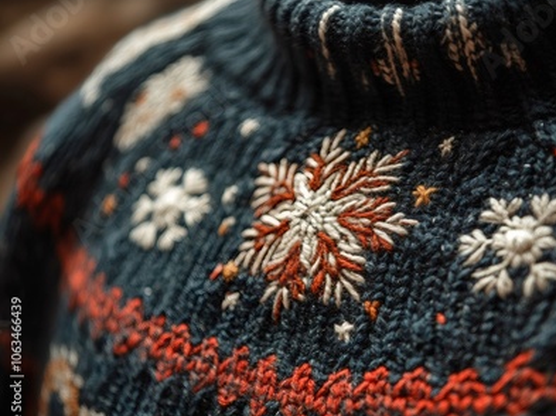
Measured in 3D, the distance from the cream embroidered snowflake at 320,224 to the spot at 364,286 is 4 cm.
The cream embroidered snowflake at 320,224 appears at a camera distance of 50 cm.
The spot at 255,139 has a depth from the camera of 54 cm.
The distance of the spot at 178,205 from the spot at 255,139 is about 5 cm.
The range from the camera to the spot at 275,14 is 52 cm.
